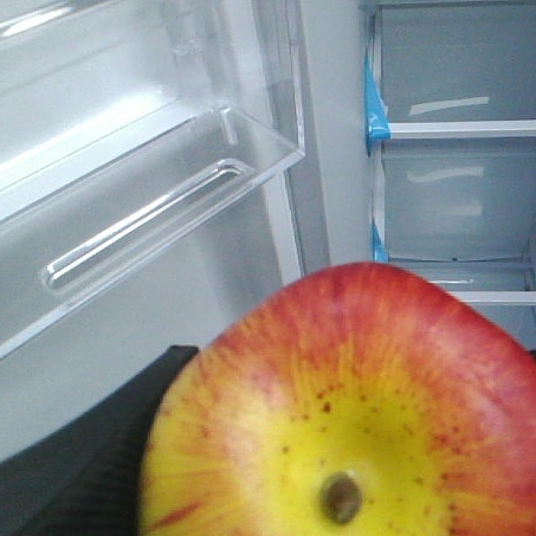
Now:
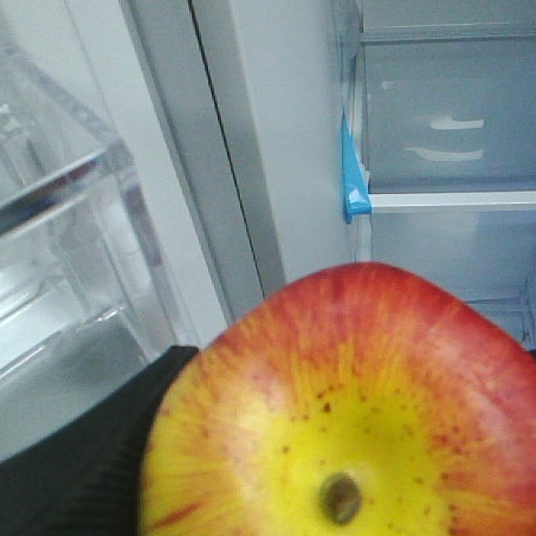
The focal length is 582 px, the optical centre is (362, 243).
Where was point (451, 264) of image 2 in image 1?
[458, 219]
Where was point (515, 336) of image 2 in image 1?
[516, 287]
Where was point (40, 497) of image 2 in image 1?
on the gripper
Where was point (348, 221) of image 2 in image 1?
[371, 148]
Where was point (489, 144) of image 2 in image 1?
[494, 103]
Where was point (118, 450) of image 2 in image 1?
on the gripper
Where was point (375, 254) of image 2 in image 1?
[388, 209]
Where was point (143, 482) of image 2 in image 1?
on the gripper
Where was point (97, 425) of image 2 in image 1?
on the gripper
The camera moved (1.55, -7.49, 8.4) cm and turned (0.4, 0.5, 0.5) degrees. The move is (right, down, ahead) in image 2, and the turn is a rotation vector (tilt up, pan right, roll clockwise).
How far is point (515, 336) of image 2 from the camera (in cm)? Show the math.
Match in image 1: (516, 287)
Lens distortion: small
Without the rotation = (516, 287) rotated by (-0.4, -0.5, -0.5) degrees = (511, 290)
Parallax in y = 290 - 336 = -46 px
Pixels from centre = 290 - 243 = 47 px
Depth = (focal length × move down - pixels from centre × move ahead) / parallax = (582 × (-7.49) - 47 × 8.4) / (-46) = (-4359.18 - 394.8) / (-46) = -4753.98 / (-46) = 103.3 cm
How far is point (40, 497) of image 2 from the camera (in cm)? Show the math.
Match in image 1: it moves with the camera, so can't triangulate
Depth by eye ≈ 6.6 cm
